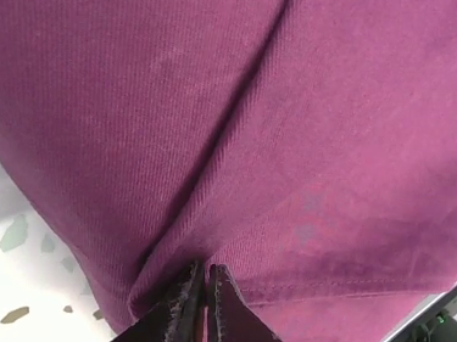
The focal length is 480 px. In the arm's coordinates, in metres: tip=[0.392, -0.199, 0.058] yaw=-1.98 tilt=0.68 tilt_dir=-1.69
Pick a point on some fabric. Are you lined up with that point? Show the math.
Fabric: at (322, 77)
Spot straight below the gripper: (134, 195)
Gap right in the picture ≈ 0.031 m
Gap up in the picture ≈ 0.059 m
Picture right, in the arm's axes = (cos(yaw), sin(yaw)) = (cos(-1.98), sin(-1.98)) = (-0.398, -0.917)
Picture up, in the arm's axes = (-sin(yaw), cos(yaw)) = (0.917, -0.398)
Move = gap right × picture right + gap up × picture up = 0.031 × (-0.398, -0.917) + 0.059 × (0.917, -0.398) = (0.042, -0.052) m
New position = tip + move = (0.392, -0.199) + (0.042, -0.052) = (0.434, -0.251) m
Length of the move = √(0.042² + (-0.052)²) = 0.067 m
Lined up (within 0.02 m)? 0.067 ≥ 0.02, so no
